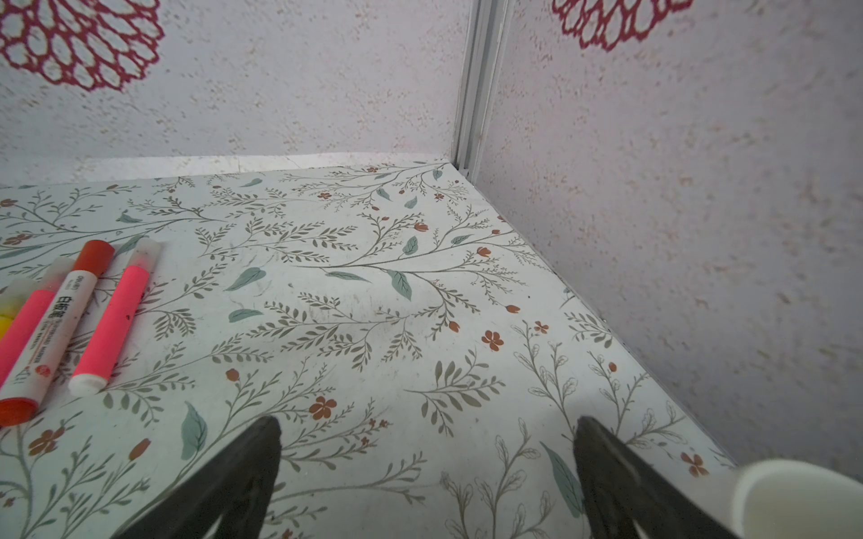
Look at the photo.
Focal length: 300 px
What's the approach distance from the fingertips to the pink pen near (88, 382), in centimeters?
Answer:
6.5cm.
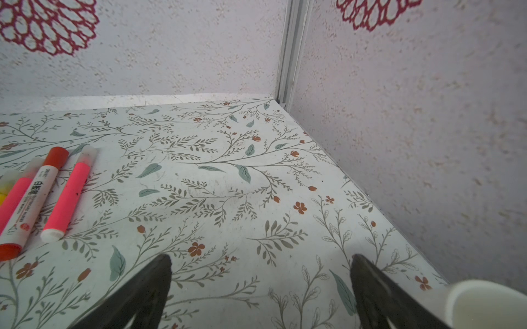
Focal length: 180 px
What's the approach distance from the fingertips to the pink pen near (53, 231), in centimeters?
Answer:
6.5cm.
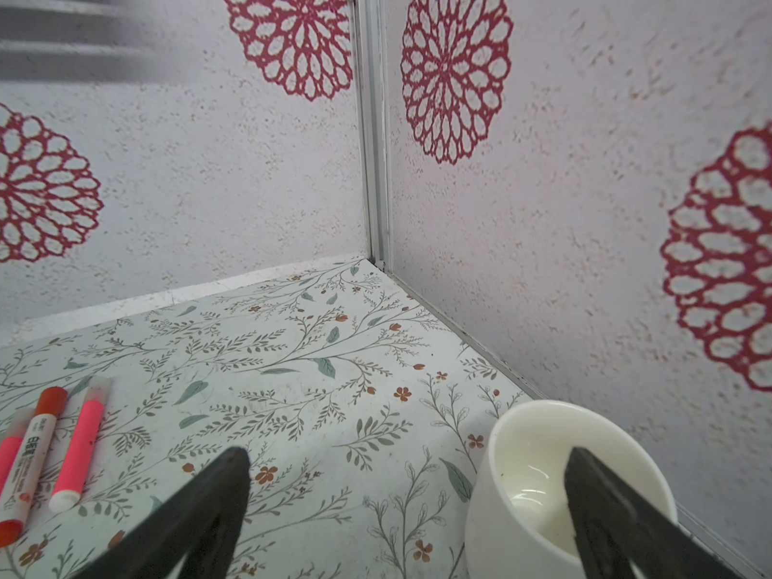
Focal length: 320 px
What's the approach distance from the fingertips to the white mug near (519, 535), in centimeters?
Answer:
1.4cm.
